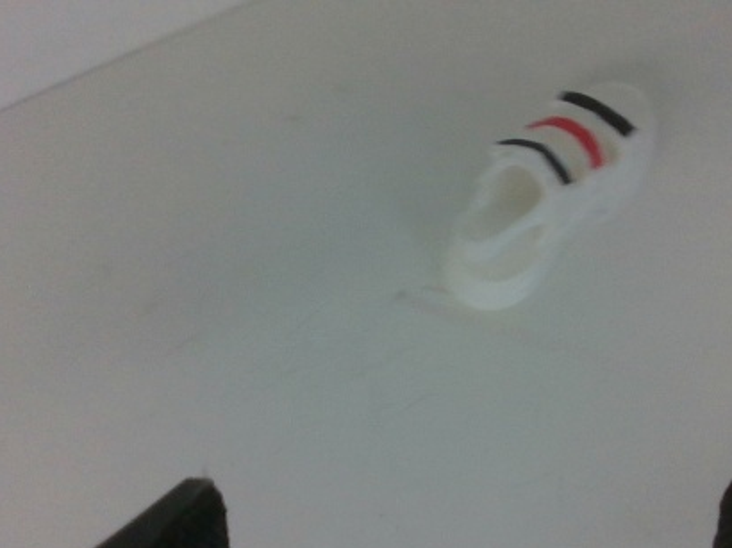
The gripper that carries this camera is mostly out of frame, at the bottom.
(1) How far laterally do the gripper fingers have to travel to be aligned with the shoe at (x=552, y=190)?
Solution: 4.7cm to the right.
